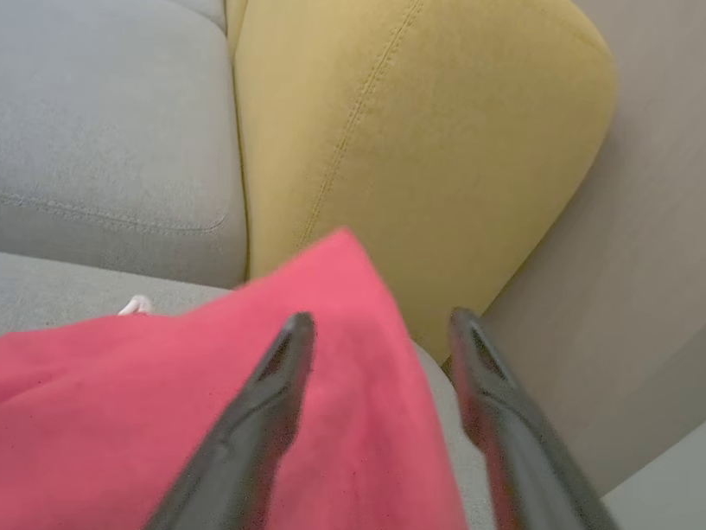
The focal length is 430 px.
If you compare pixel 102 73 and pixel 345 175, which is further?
pixel 102 73

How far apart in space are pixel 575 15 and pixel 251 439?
44.0 cm

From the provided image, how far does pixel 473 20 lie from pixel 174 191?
33.5 centimetres

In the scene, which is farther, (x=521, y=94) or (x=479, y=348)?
(x=521, y=94)

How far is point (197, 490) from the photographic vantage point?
0.207 feet

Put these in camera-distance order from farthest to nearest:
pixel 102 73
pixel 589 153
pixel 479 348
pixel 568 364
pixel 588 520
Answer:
pixel 102 73 → pixel 568 364 → pixel 589 153 → pixel 479 348 → pixel 588 520

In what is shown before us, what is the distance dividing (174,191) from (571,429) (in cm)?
50.5

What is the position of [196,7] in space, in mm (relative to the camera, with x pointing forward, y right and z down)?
(1440, -505, -833)

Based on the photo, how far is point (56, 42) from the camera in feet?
2.104

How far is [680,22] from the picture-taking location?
1.388ft

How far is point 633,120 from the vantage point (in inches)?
17.62

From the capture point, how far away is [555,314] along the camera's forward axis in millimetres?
489

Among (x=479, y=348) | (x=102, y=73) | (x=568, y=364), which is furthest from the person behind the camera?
(x=102, y=73)

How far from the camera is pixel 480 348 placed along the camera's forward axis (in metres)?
0.093

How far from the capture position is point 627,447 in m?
0.449

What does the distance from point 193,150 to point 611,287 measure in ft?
1.698

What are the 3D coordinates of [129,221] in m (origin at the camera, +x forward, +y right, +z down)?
(0.422, -0.214, -0.041)

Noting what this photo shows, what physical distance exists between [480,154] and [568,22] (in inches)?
5.09

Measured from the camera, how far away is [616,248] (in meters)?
0.435

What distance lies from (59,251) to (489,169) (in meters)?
0.404

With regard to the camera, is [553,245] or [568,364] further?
[553,245]

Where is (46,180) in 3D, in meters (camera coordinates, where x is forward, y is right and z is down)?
(0.405, -0.281, -0.077)

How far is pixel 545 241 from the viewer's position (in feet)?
1.701
